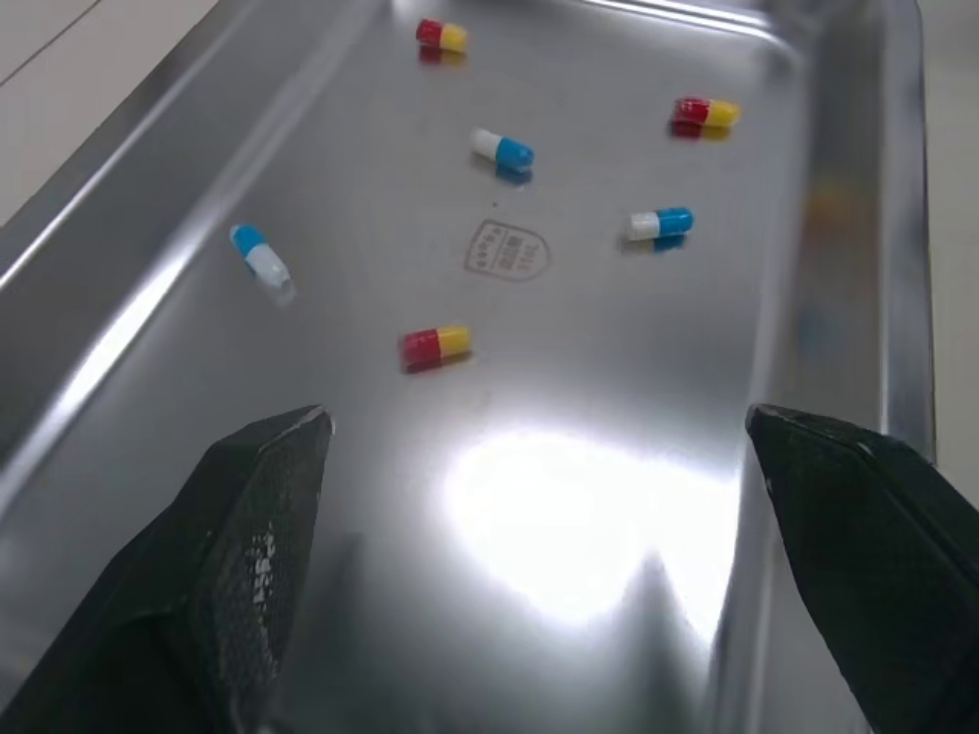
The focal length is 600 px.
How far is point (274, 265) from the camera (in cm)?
16.4
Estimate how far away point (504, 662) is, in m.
0.121
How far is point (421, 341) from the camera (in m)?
0.151
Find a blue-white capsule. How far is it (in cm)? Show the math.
Pixel: (664, 222)
Edges: (625, 229), (693, 218)
Span in pixels = √((693 − 625)² + (229 − 218)²) = 69 px
Actual span ≈ 2.0 cm
Distance from the camera = focal length × actual span ÷ span in pixels = 600 × 2.0 ÷ 69 = 17.4 cm
